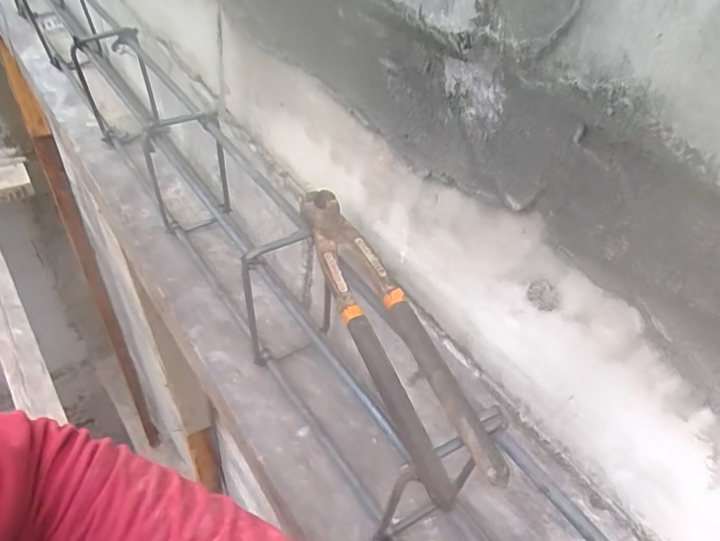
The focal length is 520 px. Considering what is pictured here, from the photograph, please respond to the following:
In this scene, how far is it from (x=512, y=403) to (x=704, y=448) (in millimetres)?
104

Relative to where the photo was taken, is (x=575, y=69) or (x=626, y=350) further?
(x=626, y=350)

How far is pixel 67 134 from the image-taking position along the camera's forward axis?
66.4 cm

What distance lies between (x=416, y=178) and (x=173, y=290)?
30.3 cm

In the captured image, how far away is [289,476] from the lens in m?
0.405

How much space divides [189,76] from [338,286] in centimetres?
36.1

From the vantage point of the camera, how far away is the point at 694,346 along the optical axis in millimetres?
221

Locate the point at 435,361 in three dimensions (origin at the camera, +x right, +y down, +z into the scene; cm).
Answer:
(4.1, 5.1, 29.2)

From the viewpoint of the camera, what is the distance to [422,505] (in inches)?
15.71

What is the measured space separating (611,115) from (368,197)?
0.189 meters

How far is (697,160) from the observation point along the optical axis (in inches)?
7.37

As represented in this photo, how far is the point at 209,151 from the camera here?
0.604 metres

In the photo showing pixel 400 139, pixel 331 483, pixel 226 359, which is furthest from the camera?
pixel 226 359

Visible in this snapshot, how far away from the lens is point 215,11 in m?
0.454

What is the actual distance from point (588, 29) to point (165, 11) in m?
0.532

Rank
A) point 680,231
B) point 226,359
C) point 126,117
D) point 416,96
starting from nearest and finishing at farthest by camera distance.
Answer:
point 680,231 < point 416,96 < point 226,359 < point 126,117

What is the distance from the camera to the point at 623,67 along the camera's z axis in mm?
194

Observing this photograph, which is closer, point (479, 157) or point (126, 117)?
point (479, 157)

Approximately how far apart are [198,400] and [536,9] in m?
1.095

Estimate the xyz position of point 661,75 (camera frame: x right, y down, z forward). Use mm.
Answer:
(100, -65, 186)

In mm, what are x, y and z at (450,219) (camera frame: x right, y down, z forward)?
(52, -30, 314)

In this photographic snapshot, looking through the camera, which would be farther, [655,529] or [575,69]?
[655,529]

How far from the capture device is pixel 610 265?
0.236m
